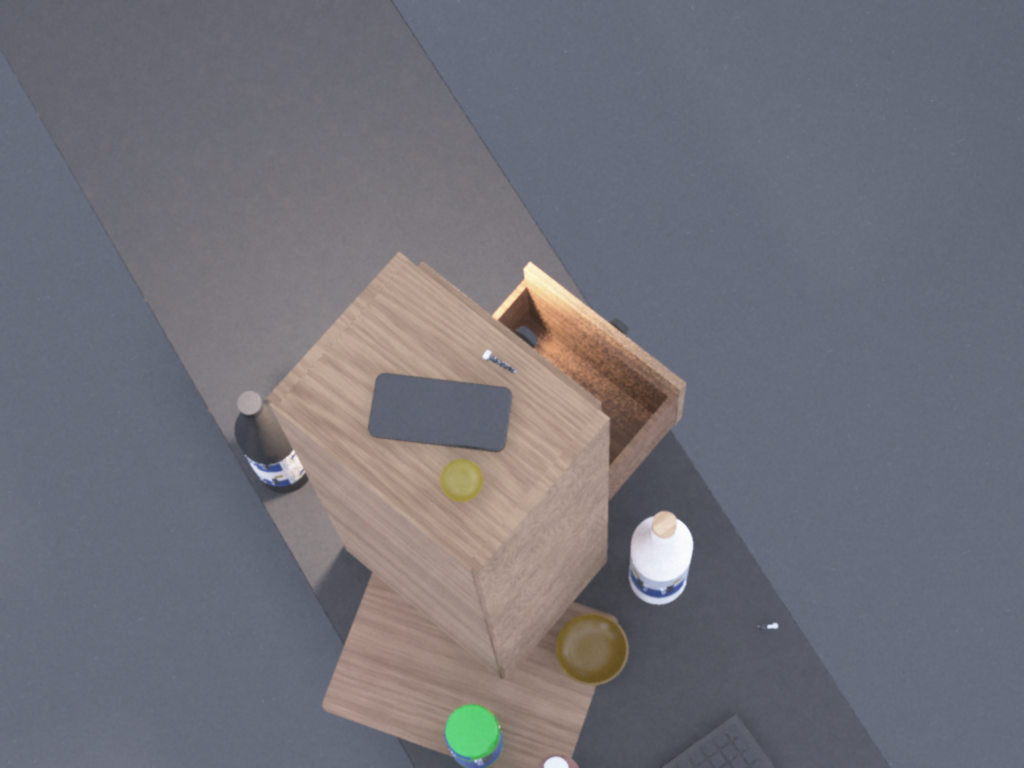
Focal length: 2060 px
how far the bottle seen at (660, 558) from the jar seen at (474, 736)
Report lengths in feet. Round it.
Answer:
about 1 foot
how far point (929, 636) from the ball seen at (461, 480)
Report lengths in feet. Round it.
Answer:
about 6 feet
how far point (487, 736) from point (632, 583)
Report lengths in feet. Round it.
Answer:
about 1 foot
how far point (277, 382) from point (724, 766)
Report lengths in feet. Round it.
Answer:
about 3 feet
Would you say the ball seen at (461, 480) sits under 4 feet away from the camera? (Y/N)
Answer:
N
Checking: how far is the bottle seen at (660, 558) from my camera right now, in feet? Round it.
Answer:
about 8 feet
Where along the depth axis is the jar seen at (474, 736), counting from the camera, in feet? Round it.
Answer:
about 8 feet
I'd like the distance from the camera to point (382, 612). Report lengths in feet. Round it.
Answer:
about 9 feet
